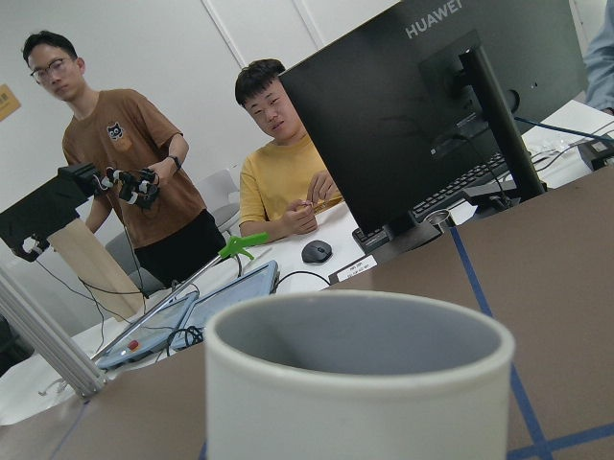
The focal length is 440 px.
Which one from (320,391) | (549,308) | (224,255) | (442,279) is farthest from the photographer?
(224,255)

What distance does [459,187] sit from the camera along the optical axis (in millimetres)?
1035

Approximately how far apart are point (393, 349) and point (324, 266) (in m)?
0.959

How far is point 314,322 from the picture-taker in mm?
168

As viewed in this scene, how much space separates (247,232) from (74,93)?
40.83 inches

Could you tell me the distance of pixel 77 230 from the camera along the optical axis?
156.4 centimetres

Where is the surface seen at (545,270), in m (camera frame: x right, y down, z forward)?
(0.283, 0.051, 0.529)

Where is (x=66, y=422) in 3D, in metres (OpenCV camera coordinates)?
(-0.488, 0.392, 0.892)

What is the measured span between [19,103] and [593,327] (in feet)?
10.370

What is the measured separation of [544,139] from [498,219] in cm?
47.9

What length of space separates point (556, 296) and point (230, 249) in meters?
1.034

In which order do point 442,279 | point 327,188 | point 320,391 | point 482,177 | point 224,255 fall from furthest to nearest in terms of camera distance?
point 224,255 → point 327,188 → point 482,177 → point 442,279 → point 320,391

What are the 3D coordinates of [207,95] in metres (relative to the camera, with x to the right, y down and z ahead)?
(-0.584, -0.774, 2.576)

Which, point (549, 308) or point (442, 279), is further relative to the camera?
point (442, 279)

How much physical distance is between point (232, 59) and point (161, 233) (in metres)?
1.123

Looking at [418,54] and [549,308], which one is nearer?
[549,308]

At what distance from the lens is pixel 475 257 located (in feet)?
2.055

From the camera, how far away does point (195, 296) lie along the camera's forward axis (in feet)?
4.457

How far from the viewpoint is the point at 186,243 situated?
1.991 metres

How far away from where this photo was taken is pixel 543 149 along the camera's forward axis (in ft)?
3.256

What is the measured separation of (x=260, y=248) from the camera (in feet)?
4.948

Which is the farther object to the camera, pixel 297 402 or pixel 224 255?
pixel 224 255

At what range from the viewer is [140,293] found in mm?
1692
